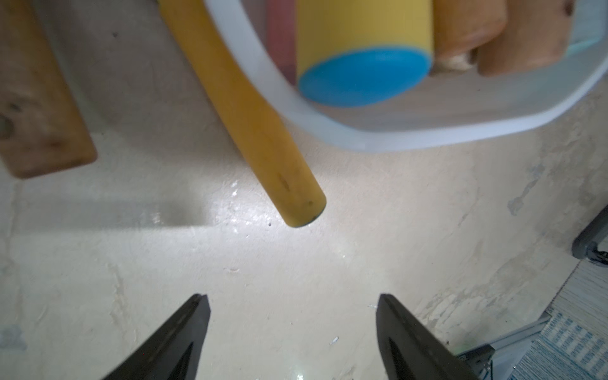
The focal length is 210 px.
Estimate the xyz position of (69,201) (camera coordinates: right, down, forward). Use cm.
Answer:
(-9.9, 0.7, 9.4)

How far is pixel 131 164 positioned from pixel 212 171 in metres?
0.034

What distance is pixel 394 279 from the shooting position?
0.669 ft

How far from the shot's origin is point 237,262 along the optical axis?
0.444 feet

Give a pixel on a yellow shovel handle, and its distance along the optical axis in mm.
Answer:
[263,137], 88 mm

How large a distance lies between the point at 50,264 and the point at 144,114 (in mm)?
82

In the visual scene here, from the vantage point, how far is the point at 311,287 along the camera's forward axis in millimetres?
167

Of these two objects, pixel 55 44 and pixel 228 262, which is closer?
pixel 55 44

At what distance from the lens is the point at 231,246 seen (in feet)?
0.426

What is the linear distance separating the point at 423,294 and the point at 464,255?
0.199 feet

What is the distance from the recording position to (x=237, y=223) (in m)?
0.126

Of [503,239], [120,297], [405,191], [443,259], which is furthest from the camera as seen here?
[503,239]

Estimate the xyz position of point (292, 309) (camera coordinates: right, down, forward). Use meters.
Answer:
(-0.001, 0.093, 0.169)

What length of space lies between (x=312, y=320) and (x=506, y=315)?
0.392 metres

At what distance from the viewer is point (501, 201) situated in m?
0.220

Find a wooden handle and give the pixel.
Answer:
(39, 109)

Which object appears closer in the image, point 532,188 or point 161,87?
point 161,87

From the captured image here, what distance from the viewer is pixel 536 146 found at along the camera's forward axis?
0.674 ft

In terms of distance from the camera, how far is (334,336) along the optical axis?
205 mm
